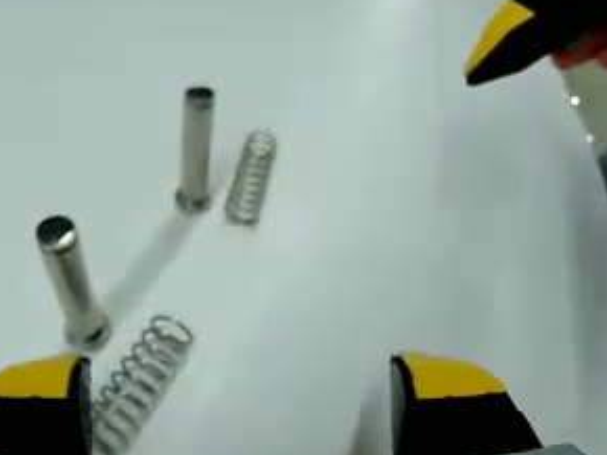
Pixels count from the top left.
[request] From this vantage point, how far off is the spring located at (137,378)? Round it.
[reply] 5 inches
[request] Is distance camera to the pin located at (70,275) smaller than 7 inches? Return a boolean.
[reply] true
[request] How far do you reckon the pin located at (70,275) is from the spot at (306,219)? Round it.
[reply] 5 inches
